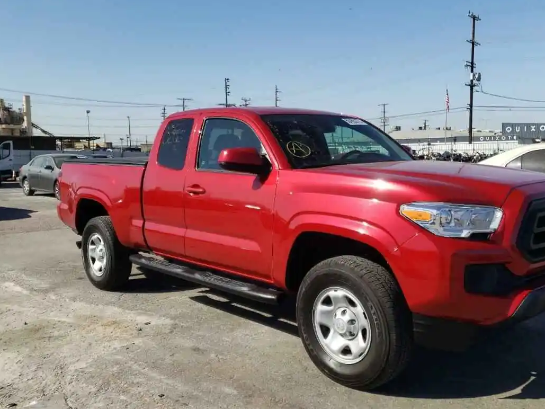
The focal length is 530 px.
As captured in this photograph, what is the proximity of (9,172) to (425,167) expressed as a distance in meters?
25.1

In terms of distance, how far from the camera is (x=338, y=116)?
5028 mm

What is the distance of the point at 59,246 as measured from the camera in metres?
9.07

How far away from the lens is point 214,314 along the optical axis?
17.2 feet

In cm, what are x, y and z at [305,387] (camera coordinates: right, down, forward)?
(23, 124, 363)

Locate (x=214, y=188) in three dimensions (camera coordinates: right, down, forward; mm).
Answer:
(-494, -133, 4547)

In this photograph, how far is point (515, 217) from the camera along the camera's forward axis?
3.15 m

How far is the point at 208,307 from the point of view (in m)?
5.46

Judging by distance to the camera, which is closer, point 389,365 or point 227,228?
point 389,365

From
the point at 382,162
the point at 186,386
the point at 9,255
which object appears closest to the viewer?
the point at 186,386

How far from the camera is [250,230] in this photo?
165 inches

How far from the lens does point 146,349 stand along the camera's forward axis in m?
4.35

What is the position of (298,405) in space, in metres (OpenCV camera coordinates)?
(0.17, 1.27, 3.37)

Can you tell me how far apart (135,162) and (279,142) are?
7.31ft

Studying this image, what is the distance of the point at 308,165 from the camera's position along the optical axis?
4174 mm

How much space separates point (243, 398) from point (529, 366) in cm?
212

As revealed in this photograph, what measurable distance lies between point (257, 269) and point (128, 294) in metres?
2.42

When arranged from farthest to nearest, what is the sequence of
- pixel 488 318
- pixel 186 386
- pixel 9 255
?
pixel 9 255
pixel 186 386
pixel 488 318

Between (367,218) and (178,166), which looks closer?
(367,218)

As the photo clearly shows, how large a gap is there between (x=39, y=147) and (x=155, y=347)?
45981 mm

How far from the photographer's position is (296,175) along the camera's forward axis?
391cm

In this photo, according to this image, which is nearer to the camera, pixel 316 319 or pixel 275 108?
pixel 316 319

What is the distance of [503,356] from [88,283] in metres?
4.75
